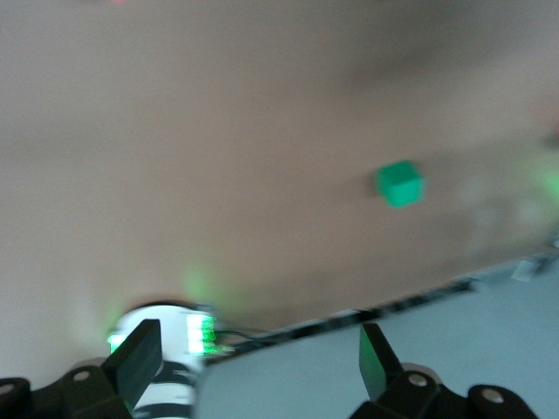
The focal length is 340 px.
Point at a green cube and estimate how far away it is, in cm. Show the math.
Position in the image: (400, 182)
Opposite edges: (378, 191), (422, 177)
Size in pixels = sqrt((422 - 378)^2 + (191 - 177)^2) = 46 px
Physical size: about 7.4 cm
Depth = focal length * physical size / size in pixels = 340 * 7.4 / 46 = 54.7 cm
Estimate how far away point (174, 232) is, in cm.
53.1
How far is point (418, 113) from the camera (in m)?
0.494
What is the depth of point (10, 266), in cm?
49.6
